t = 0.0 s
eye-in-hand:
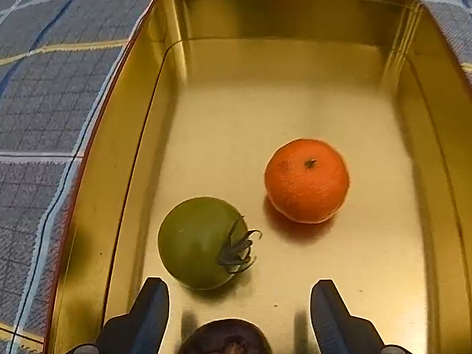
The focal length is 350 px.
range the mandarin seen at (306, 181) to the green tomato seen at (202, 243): 2.0 in.
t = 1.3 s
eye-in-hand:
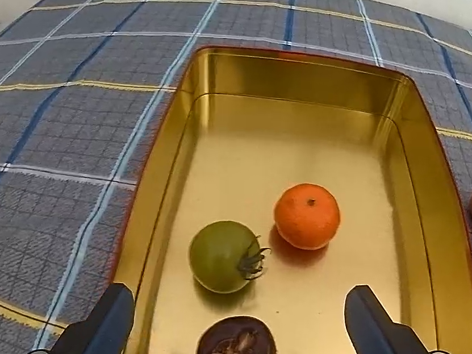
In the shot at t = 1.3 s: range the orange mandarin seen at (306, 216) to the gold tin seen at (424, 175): 4.0 in.
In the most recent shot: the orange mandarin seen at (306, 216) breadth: 1.5 in.
